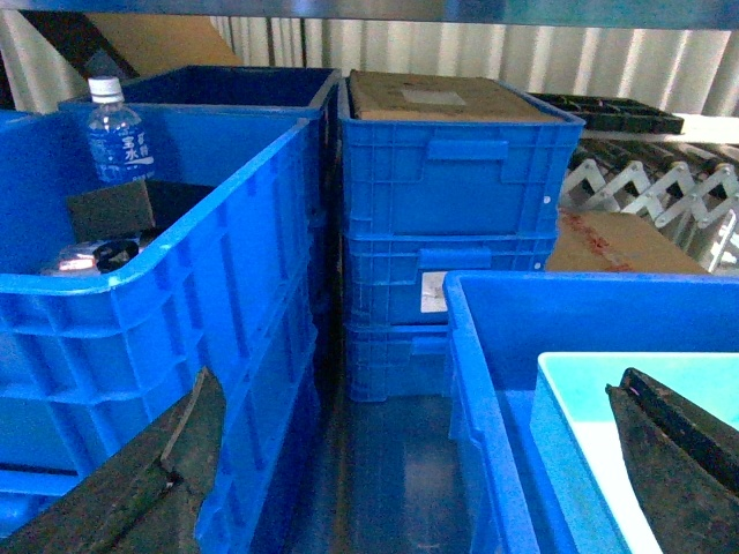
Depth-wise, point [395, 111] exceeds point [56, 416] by 33 cm.
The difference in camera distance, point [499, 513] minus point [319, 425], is -50 cm.
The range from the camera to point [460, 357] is 40 cm.
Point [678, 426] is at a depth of 8 cm.
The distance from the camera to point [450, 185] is 63 cm.
